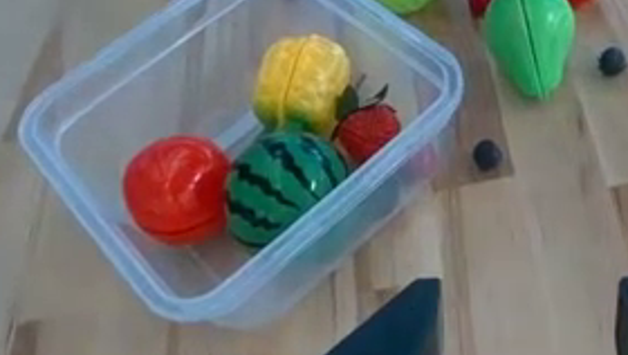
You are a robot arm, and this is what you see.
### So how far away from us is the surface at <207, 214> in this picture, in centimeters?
Approximately 37.0 cm

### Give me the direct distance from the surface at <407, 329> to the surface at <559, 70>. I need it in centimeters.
Approximately 32.1 cm

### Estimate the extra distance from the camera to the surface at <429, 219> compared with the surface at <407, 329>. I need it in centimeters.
Approximately 28.2 cm

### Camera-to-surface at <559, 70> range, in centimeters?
Approximately 37.5 cm

